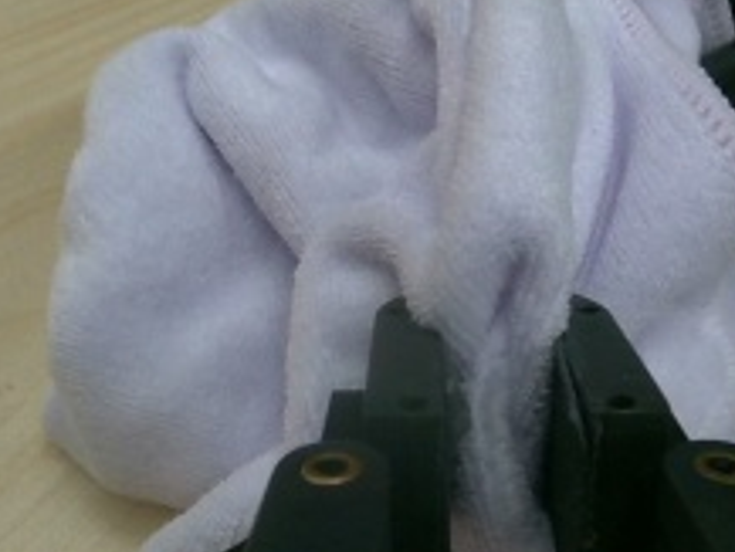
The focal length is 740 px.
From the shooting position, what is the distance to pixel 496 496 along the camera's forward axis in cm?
9.2

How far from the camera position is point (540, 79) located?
0.333ft

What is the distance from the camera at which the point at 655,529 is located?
72 millimetres

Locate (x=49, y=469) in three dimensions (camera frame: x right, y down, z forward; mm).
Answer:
(-64, 39, 152)

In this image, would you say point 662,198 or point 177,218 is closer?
point 662,198

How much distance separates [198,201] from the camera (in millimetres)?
139

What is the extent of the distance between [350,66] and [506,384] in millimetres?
80

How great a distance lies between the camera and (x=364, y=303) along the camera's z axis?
0.113 m

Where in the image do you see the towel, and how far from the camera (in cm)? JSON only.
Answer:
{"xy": [259, 187], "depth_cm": 13.8}

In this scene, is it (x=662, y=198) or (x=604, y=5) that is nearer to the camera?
(x=662, y=198)

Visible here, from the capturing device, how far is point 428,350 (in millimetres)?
89

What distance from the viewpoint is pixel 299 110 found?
5.56 inches

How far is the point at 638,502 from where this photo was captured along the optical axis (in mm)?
74

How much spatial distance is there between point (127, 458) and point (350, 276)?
5.2 cm

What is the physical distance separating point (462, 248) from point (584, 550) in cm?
3.8

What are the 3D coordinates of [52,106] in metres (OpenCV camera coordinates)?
(-0.085, -0.046, 0.208)

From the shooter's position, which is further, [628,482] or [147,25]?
[147,25]

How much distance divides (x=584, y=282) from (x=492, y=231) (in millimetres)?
33
